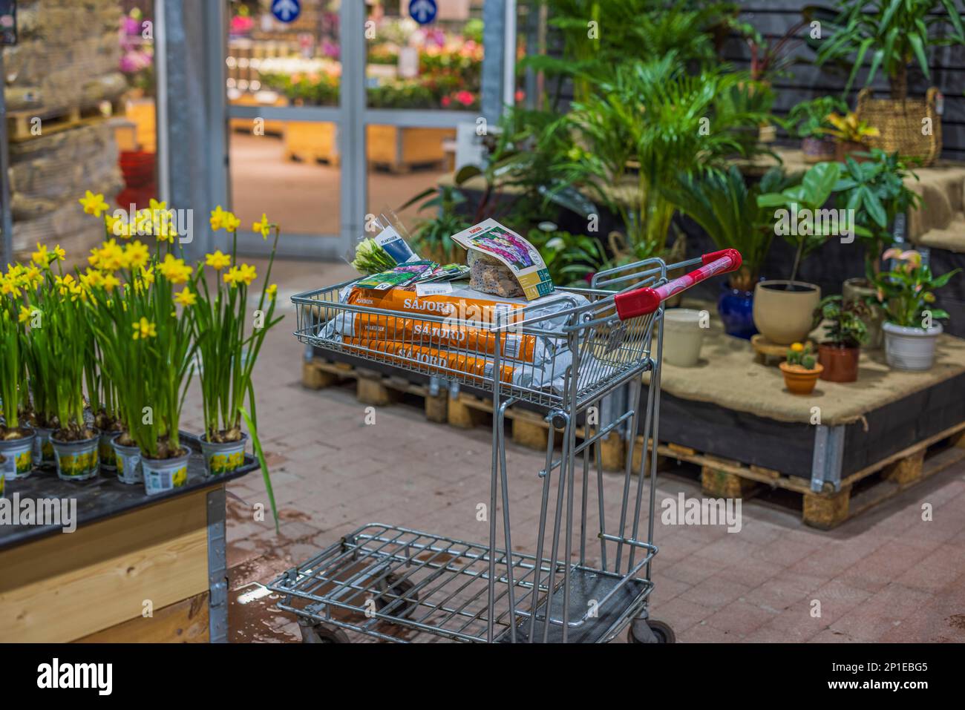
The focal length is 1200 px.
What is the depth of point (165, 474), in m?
2.756
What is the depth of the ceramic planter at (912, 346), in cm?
483.2
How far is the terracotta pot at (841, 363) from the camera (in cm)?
467.2
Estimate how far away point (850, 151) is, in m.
5.941
